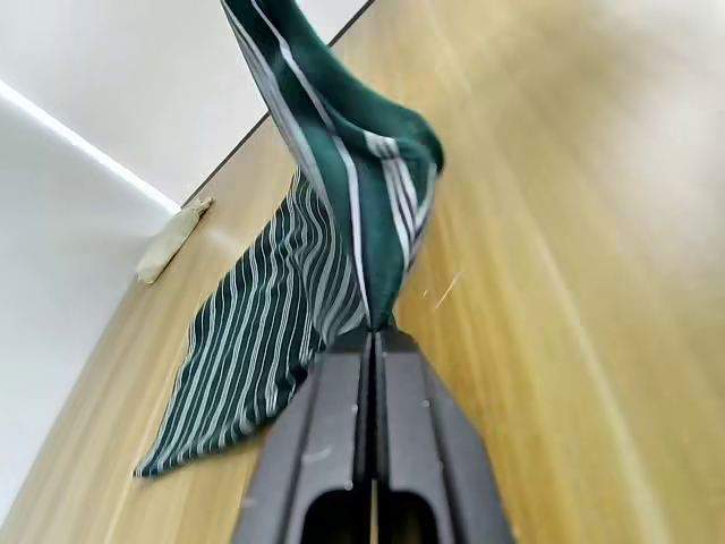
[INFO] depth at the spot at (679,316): 5 inches.
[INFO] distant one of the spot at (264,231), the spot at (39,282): The spot at (39,282).
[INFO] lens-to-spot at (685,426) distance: 4 inches.
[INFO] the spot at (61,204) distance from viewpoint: 30 inches.
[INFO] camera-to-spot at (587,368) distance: 5 inches.
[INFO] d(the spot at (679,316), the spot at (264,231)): 14 inches.
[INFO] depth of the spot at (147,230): 35 inches.
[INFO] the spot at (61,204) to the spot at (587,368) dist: 40 inches.
